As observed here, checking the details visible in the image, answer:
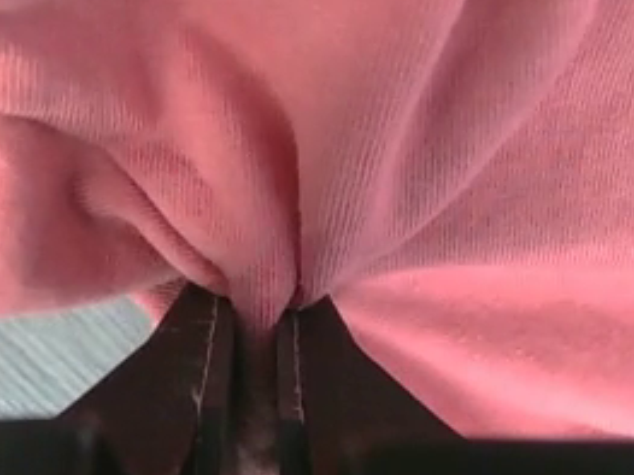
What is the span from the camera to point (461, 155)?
0.389ft

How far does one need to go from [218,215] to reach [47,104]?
24 mm

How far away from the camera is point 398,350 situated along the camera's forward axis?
0.150 m

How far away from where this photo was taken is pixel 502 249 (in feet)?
0.432

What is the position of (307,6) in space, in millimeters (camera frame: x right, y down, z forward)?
(-1, -26, 103)

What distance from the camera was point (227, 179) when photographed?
0.112 m

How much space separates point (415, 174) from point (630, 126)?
0.104 feet

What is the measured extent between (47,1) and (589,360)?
0.351 ft

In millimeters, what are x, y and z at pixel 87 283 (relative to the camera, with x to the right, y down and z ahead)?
(-30, 6, 123)

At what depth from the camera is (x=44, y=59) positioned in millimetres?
99

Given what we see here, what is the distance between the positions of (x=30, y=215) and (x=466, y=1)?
0.192 ft

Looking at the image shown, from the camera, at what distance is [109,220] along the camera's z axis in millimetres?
120

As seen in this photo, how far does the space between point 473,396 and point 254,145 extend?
72 millimetres

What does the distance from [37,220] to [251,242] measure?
2.7 centimetres

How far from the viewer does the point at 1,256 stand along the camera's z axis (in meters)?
0.114

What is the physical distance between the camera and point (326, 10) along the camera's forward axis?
0.103 metres

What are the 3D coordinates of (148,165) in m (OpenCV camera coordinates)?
(-0.020, -0.009, 0.113)

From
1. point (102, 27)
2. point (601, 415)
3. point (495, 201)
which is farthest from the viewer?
point (601, 415)

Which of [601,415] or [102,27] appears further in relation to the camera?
[601,415]

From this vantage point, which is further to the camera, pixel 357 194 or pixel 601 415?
pixel 601 415

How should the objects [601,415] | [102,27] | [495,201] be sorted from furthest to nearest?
[601,415] → [495,201] → [102,27]

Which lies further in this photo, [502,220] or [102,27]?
[502,220]

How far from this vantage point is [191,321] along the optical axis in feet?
0.375
